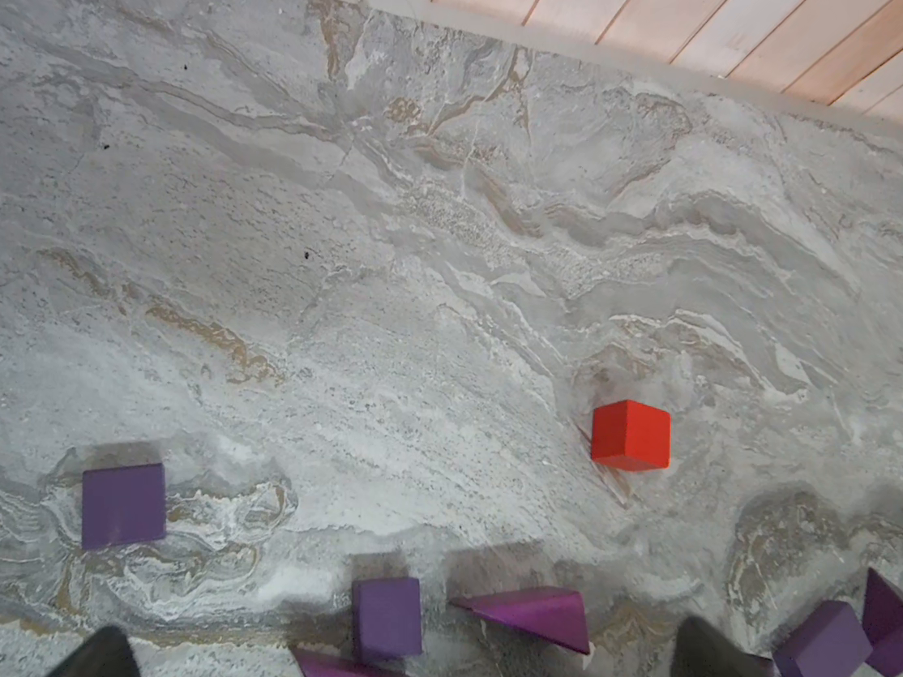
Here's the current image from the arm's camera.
Prompt: Splitting the picture with one vertical line so the purple cube at pixel <121, 496> and the purple brick at pixel <824, 652> land on different sides, which side gets the purple cube at pixel <121, 496>: right or left?
Response: Left

Prompt: If pixel rows were numbered from the bottom of the photo upward, which of the purple brick at pixel <824, 652> or the purple cube at pixel <121, 496> would sit on a lower-numbered row?
Response: The purple brick

Prompt: In a pixel editor, which arrow, right or left, would you hold to drag a marker placed on the purple brick at pixel <824, 652> over to the purple cube at pixel <121, 496>?
Response: Left

